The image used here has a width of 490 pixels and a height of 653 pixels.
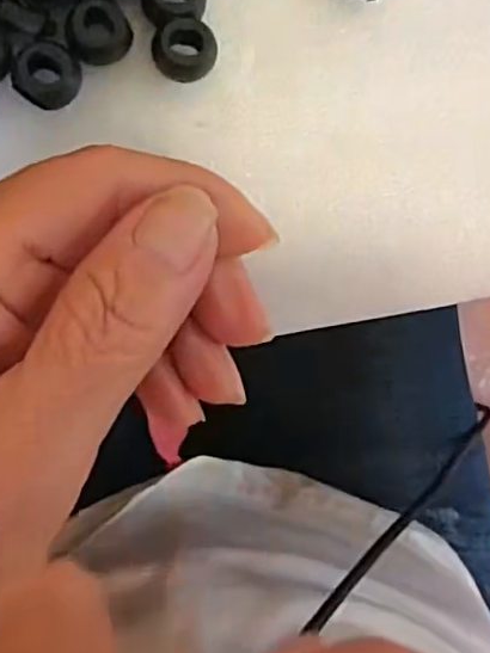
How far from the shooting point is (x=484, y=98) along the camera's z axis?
0.687 ft

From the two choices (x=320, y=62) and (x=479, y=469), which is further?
(x=479, y=469)

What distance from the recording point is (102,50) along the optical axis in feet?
0.60

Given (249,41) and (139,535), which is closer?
(249,41)

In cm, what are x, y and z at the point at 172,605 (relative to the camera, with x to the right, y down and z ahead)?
(-2.7, 10.3, 28.3)

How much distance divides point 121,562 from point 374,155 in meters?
0.19

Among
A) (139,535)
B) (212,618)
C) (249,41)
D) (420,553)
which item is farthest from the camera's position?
(420,553)

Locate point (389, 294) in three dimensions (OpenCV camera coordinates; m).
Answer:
(0.041, -0.010, 0.207)

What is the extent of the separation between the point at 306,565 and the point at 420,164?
0.18m

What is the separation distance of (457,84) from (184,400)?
0.404 ft

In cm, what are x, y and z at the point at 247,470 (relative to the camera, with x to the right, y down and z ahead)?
(0.1, 7.4, 38.8)

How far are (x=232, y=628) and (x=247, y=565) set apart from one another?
33 mm

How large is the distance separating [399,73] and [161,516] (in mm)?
228

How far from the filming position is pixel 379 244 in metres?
0.21

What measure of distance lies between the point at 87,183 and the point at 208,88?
75 millimetres

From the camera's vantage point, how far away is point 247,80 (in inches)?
7.81

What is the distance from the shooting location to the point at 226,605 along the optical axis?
0.943 ft

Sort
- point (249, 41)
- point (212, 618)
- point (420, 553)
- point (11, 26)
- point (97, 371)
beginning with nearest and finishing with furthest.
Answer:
point (97, 371)
point (11, 26)
point (249, 41)
point (212, 618)
point (420, 553)

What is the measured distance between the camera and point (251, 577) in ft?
0.99

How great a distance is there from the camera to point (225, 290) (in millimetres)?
168

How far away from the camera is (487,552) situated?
0.41 metres

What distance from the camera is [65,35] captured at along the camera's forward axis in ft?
0.59

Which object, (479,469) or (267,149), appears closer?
(267,149)
